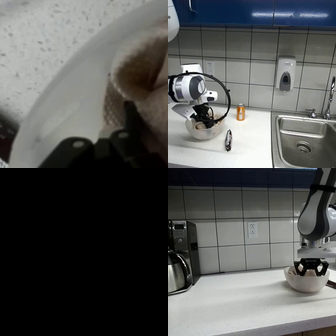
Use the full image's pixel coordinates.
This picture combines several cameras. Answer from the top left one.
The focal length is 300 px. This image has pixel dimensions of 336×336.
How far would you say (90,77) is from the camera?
0.18 m

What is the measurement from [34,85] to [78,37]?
4.6 centimetres

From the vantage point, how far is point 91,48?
0.591 ft

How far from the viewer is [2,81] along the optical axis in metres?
0.21

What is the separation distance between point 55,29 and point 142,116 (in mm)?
79

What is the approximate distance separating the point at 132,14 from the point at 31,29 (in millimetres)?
62

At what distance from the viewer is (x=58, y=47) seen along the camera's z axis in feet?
0.62

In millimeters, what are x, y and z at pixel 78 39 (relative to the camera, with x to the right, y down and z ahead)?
(-3, -27, 185)

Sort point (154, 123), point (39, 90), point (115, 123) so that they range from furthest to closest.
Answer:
1. point (39, 90)
2. point (115, 123)
3. point (154, 123)

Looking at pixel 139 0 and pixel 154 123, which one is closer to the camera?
pixel 154 123

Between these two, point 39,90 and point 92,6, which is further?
point 39,90

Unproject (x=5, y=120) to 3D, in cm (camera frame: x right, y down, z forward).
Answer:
(-5.5, 2.6, 22.1)

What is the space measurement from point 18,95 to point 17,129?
2.7 centimetres

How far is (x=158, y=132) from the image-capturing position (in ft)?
0.42

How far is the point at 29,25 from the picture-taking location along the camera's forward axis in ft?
0.61

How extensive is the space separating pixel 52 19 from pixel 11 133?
8.6 cm

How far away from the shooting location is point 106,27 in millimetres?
178

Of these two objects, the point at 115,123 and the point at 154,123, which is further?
the point at 115,123

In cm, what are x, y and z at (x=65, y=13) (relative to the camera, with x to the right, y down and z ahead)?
(-1.0, -4.1, 17.8)

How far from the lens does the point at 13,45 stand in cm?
19.2

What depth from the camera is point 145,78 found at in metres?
0.15

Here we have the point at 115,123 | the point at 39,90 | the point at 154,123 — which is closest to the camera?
the point at 154,123

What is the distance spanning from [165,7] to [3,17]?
3.74 inches
